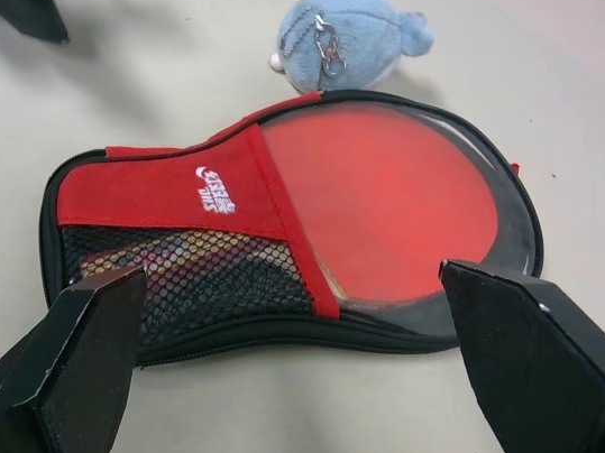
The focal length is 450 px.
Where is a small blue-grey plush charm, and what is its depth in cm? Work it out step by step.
Location: (349, 40)
Opposite edges: (276, 43), (431, 34)
Apparent span = √((431 − 276)² + (43 − 34)²) = 155 px
Physical span ≈ 9.0 cm
Distance = focal length × physical span / apparent span = 450 × 9.0 / 155 = 26.1 cm
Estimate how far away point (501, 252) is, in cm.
22.1
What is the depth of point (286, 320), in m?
0.167
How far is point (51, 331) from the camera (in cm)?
6.7
